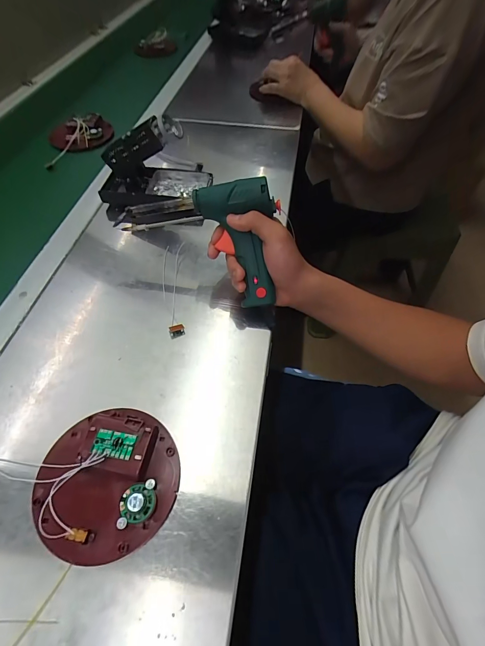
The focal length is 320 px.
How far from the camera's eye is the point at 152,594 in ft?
0.792

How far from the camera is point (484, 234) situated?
1.587m

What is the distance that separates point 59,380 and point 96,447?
102 mm

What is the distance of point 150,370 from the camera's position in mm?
346

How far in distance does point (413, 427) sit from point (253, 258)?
0.294 m

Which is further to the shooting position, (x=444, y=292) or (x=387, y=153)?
(x=444, y=292)

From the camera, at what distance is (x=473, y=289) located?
5.454 feet

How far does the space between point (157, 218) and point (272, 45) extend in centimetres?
51.9

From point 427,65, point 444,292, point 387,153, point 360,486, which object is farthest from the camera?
point 444,292

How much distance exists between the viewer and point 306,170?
2.573ft

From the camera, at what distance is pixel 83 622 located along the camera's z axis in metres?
0.231

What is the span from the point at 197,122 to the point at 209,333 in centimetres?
55.3

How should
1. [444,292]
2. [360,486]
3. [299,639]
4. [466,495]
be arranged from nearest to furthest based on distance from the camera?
[466,495] < [299,639] < [360,486] < [444,292]

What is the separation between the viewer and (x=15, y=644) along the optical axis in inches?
8.88

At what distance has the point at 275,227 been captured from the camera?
1.115 feet

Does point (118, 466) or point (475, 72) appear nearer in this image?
point (118, 466)

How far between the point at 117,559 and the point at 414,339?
0.380 metres

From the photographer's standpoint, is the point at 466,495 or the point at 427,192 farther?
the point at 427,192

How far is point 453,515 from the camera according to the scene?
0.813 ft

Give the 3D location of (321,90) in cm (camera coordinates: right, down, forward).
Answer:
(15.9, -46.5, 63.3)

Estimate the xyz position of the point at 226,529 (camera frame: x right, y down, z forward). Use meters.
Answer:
(-0.014, 0.176, 0.269)

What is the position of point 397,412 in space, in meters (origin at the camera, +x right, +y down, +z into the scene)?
(0.204, 0.117, 0.415)

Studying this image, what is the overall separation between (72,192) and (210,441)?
2.293ft
